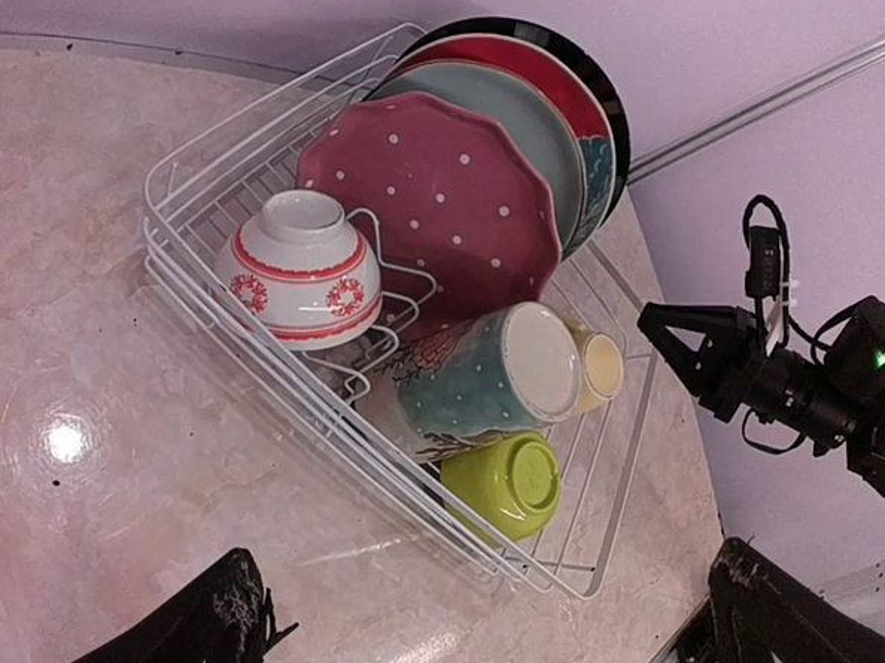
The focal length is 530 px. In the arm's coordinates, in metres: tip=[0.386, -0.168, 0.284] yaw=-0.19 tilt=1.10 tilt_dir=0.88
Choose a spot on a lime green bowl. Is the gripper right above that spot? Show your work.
Lime green bowl: pixel (508, 480)
Spot straight below the gripper: (187, 542)
Error right in the picture ~ 0.212 m
Error up in the picture ~ 0.059 m
Picture right, in the arm's axes = (cos(yaw), sin(yaw)) = (cos(-0.19), sin(-0.19)) = (0.982, -0.189)
Picture up, in the arm's axes = (-sin(yaw), cos(yaw)) = (0.189, 0.982)
Move = error right * picture right + error up * picture up = 0.212 * (0.982, -0.189) + 0.059 * (0.189, 0.982) = (0.219, 0.018) m
Goal = tip + move = (0.386, -0.168) + (0.219, 0.018) = (0.605, -0.150) m
Length of the move = sqrt(0.219**2 + 0.018**2) = 0.220 m
Lined up (within 0.02 m)? 0.220 >= 0.02, so no
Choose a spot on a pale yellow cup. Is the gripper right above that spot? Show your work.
Pale yellow cup: pixel (601, 358)
Spot straight below the gripper: (187, 542)
Error right in the picture ~ 0.271 m
Error up in the picture ~ 0.155 m
Picture right, in the arm's axes = (cos(yaw), sin(yaw)) = (cos(-0.19), sin(-0.19)) = (0.982, -0.189)
Picture up, in the arm's axes = (-sin(yaw), cos(yaw)) = (0.189, 0.982)
Move = error right * picture right + error up * picture up = 0.271 * (0.982, -0.189) + 0.155 * (0.189, 0.982) = (0.295, 0.101) m
Goal = tip + move = (0.386, -0.168) + (0.295, 0.101) = (0.681, -0.067) m
Length of the move = sqrt(0.295**2 + 0.101**2) = 0.312 m
Lined up (within 0.02 m)? 0.312 >= 0.02, so no
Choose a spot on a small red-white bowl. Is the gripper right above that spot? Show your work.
Small red-white bowl: pixel (300, 265)
Spot straight below the gripper: (187, 542)
Error right in the picture ~ 0.016 m
Error up in the picture ~ 0.151 m
Picture right, in the arm's axes = (cos(yaw), sin(yaw)) = (cos(-0.19), sin(-0.19)) = (0.982, -0.189)
Picture up, in the arm's axes = (-sin(yaw), cos(yaw)) = (0.189, 0.982)
Move = error right * picture right + error up * picture up = 0.016 * (0.982, -0.189) + 0.151 * (0.189, 0.982) = (0.044, 0.145) m
Goal = tip + move = (0.386, -0.168) + (0.044, 0.145) = (0.430, -0.023) m
Length of the move = sqrt(0.044**2 + 0.145**2) = 0.152 m
Lined up (within 0.02 m)? 0.152 >= 0.02, so no
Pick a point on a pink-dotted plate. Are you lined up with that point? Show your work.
Pink-dotted plate: pixel (455, 194)
Spot straight below the gripper: (187, 542)
Error right in the picture ~ 0.105 m
Error up in the picture ~ 0.228 m
Picture right, in the arm's axes = (cos(yaw), sin(yaw)) = (cos(-0.19), sin(-0.19)) = (0.982, -0.189)
Picture up, in the arm's axes = (-sin(yaw), cos(yaw)) = (0.189, 0.982)
Move = error right * picture right + error up * picture up = 0.105 * (0.982, -0.189) + 0.228 * (0.189, 0.982) = (0.146, 0.204) m
Goal = tip + move = (0.386, -0.168) + (0.146, 0.204) = (0.532, 0.036) m
Length of the move = sqrt(0.146**2 + 0.204**2) = 0.251 m
Lined up (within 0.02 m)? 0.251 >= 0.02, so no
